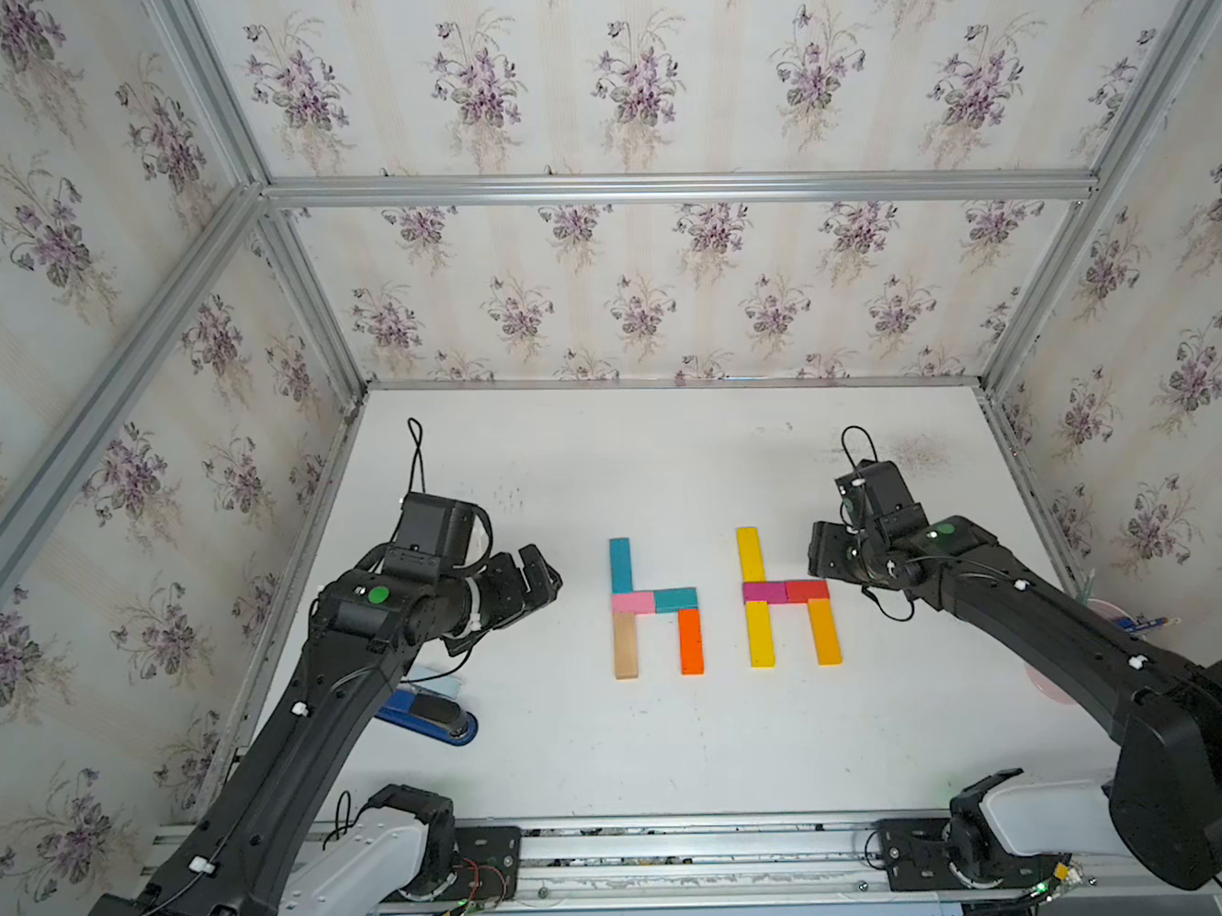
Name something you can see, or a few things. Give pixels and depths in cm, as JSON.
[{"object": "orange flat block", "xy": [689, 623], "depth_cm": 92.5}, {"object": "pink block", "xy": [643, 603], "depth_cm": 94.0}, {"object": "yellow block", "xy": [761, 643], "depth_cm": 91.7}, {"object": "natural wood block", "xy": [625, 636], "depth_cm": 91.5}, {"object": "short teal block", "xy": [665, 600], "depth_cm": 94.3}, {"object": "long teal block", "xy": [620, 550], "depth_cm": 99.9}]
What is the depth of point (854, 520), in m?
0.70
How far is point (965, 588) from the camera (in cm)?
57.1
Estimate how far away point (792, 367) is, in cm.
126.0
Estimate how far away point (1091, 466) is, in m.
1.04
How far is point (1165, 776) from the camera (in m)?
0.42
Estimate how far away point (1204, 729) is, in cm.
47.4
